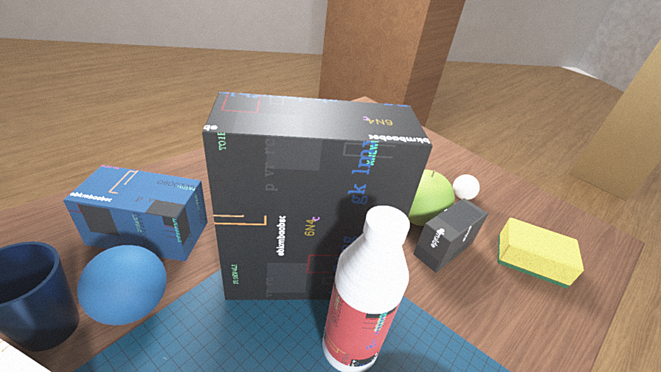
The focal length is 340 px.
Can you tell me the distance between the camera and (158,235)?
381mm

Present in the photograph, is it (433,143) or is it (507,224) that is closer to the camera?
(507,224)

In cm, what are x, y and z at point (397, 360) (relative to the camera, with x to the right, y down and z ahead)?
(6.6, 17.3, 34.0)

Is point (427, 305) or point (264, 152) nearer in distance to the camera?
point (264, 152)

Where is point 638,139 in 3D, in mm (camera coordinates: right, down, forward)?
(1608, -245, 1793)

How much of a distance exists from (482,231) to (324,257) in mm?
285

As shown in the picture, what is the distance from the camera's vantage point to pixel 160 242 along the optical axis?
1.272ft

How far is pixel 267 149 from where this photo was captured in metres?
0.253

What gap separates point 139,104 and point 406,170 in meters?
2.323

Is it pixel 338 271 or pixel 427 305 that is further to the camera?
pixel 427 305

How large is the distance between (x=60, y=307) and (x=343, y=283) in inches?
9.86

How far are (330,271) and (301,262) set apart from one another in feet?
0.111

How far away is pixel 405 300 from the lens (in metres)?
0.394

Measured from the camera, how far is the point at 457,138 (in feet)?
7.499

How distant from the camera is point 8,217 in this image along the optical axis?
42.6 cm

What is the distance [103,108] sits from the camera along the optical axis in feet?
6.812

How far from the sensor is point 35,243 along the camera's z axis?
0.986ft
